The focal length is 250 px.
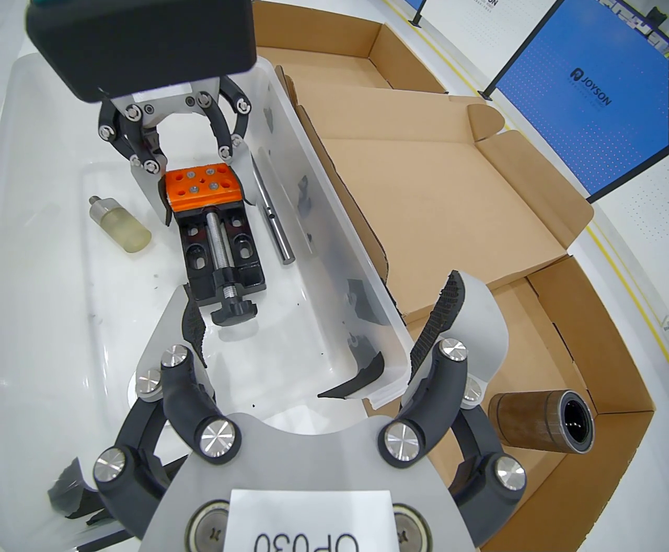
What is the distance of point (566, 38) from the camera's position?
1.642 meters

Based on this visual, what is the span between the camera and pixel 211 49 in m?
0.077

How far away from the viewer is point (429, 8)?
248.9 cm

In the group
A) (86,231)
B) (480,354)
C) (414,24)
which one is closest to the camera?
(480,354)

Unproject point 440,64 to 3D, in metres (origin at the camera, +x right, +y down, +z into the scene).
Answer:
(1.188, -2.068, 2.321)

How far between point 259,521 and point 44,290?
0.819 feet

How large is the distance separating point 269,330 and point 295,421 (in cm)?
7.5

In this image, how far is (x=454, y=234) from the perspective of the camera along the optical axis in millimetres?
258

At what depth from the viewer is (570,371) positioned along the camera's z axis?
1.013ft

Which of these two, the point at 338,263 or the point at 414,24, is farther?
the point at 414,24

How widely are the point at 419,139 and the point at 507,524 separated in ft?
1.417

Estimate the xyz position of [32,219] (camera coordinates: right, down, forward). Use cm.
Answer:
(-24.5, -4.9, 20.6)

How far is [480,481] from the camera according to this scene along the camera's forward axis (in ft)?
0.201

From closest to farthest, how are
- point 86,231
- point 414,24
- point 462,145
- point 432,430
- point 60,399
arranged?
1. point 432,430
2. point 60,399
3. point 86,231
4. point 462,145
5. point 414,24

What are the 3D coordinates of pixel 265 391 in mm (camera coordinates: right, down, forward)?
(-43, 93, 204)

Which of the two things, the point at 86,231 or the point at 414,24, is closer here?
the point at 86,231

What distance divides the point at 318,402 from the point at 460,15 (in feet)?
12.067

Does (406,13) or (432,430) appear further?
(406,13)

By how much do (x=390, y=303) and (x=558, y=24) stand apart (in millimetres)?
3072

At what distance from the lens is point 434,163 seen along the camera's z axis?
1.034 ft

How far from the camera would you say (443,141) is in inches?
13.87

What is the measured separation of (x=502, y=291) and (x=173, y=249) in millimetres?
389

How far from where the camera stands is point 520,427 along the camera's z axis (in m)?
0.219
